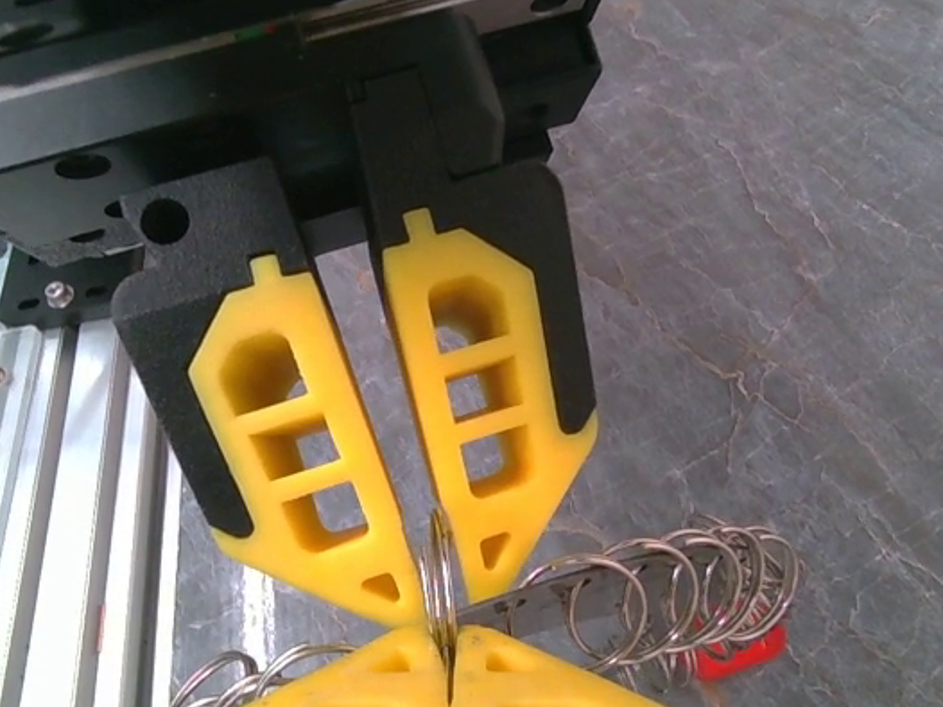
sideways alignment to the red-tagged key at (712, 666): 87 millimeters right
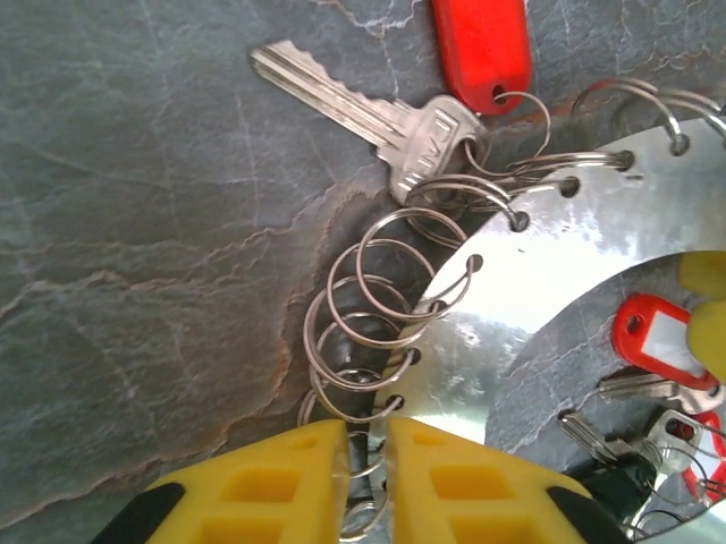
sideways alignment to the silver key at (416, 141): 11 millimeters right
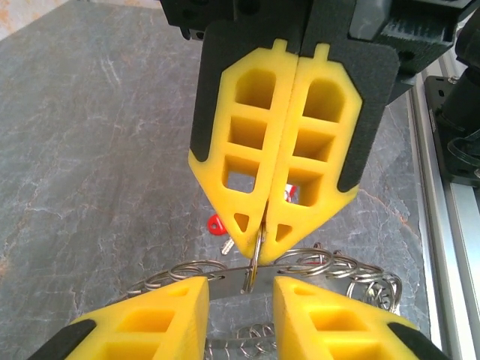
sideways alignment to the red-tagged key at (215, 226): 24 millimeters left
